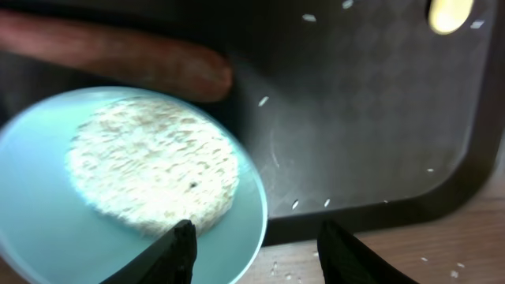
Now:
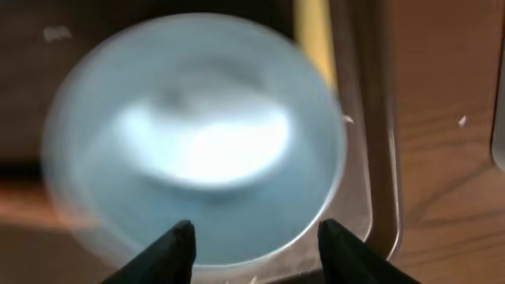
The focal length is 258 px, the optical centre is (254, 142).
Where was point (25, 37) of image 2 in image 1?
out of view
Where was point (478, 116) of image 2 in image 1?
out of view
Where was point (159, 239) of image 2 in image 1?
on the gripper
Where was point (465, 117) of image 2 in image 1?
out of view
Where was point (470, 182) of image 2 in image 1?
out of view
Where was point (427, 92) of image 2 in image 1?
out of view
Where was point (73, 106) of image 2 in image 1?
out of view
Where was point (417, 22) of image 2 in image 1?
out of view
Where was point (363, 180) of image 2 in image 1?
[473, 101]
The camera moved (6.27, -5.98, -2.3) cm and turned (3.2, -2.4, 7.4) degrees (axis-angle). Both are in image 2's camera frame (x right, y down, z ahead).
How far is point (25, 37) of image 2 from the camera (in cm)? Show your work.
Same point in image 1: out of view, so can't triangulate
Depth by eye ≈ 13.2 cm
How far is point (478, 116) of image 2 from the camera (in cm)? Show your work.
Same point in image 1: out of view, so can't triangulate
Depth by eye ≈ 17.3 cm
